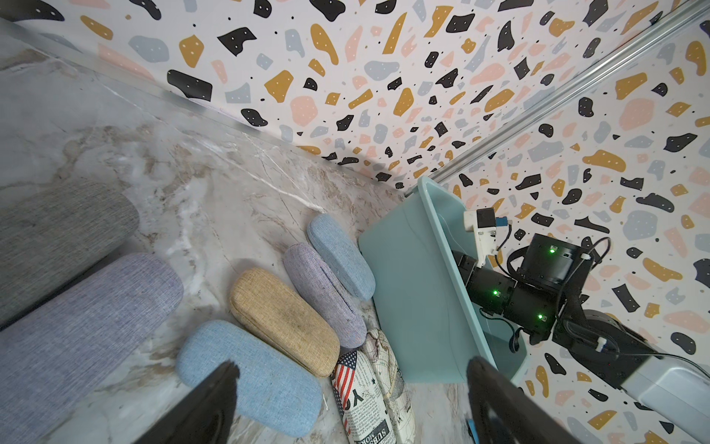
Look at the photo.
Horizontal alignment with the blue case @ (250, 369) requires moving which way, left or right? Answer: From what I can see, left.
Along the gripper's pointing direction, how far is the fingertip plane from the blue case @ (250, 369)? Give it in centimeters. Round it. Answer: 10 cm along the approach axis.
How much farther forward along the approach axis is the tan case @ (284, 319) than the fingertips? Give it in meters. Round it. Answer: 0.15 m along the approach axis.
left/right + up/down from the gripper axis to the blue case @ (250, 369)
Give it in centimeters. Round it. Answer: Move 10 cm left and 13 cm down.
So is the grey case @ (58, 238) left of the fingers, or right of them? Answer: Left, judging by the image.
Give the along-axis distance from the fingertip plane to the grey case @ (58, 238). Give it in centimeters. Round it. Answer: Estimated 10 cm.
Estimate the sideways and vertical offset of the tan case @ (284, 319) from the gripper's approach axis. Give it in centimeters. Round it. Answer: Go 8 cm left and 13 cm down.
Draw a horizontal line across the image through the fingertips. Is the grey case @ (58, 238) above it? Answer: Yes.
